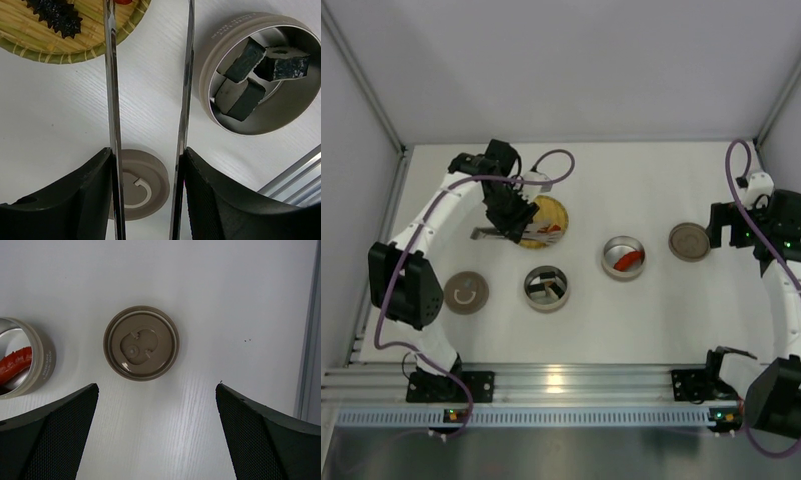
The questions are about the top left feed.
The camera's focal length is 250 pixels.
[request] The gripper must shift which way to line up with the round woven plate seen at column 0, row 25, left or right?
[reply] left
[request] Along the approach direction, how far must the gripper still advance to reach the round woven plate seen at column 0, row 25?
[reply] roughly 122 millimeters
